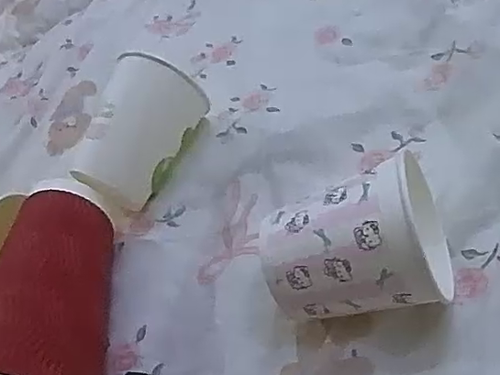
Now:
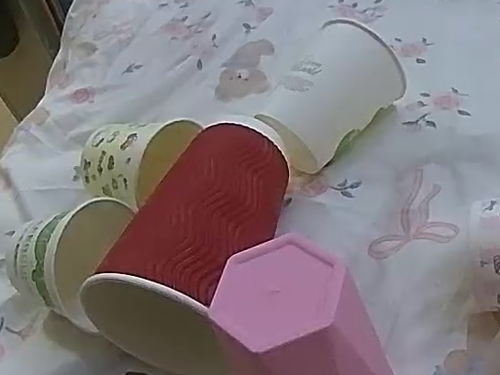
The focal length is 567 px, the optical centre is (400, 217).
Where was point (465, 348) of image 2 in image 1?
[296, 360]
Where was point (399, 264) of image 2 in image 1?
[226, 286]
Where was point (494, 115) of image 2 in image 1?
[303, 104]
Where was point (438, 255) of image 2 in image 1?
[260, 268]
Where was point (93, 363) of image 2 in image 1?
out of view
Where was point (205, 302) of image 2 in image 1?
out of view
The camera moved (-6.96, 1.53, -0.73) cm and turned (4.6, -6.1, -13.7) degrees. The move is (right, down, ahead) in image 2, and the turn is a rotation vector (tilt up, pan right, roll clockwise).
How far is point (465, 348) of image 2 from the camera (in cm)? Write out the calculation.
Same point in image 1: (296, 360)
Lens distortion: too large to triangulate
Estimated depth ≈ 26.2 cm
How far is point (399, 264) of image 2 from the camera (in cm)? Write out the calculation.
Same point in image 1: (226, 286)
Lens distortion: too large to triangulate
Estimated depth ≈ 30.1 cm
